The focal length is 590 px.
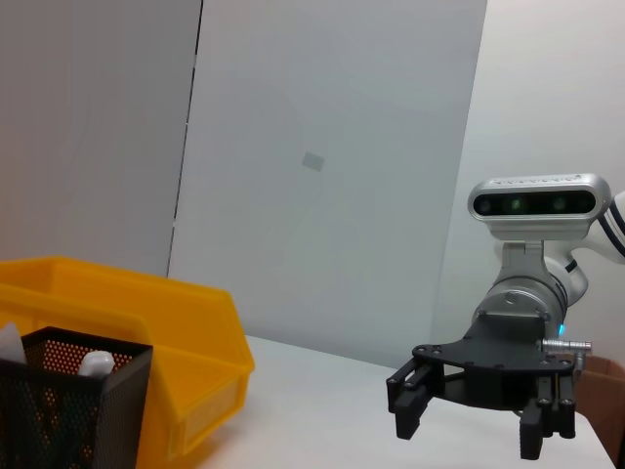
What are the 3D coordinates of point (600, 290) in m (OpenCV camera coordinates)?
(1.076, 0.195, 2.194)

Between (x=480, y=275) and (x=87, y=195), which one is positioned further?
(x=480, y=275)

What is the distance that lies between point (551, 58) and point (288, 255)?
1.560 m

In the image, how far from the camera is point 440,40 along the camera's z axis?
2.673 feet

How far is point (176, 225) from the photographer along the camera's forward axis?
90.9 cm

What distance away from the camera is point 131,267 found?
31.96 inches

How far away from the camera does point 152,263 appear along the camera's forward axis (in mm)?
867

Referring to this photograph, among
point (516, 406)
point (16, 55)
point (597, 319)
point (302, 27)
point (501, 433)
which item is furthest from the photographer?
point (597, 319)

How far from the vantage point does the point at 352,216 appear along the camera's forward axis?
853 millimetres

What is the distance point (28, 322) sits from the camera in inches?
16.99

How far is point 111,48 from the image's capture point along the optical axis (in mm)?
690

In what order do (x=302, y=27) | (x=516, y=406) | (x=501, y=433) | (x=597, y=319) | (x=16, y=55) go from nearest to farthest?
(x=516, y=406)
(x=16, y=55)
(x=501, y=433)
(x=302, y=27)
(x=597, y=319)

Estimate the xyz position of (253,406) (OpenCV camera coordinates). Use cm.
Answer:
(-5.2, 17.1, 59.9)

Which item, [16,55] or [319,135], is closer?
[16,55]

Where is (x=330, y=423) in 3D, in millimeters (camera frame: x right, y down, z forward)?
(25, 183, 587)

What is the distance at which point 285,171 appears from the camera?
869mm

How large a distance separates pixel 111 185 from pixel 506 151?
166.7cm

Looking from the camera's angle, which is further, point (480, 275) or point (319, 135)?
point (480, 275)

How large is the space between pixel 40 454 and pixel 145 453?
0.095 metres

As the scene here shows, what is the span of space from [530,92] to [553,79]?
80 mm

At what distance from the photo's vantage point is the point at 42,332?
38.0 cm

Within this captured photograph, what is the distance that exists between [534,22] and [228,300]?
1882 millimetres

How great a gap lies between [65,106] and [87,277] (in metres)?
0.195
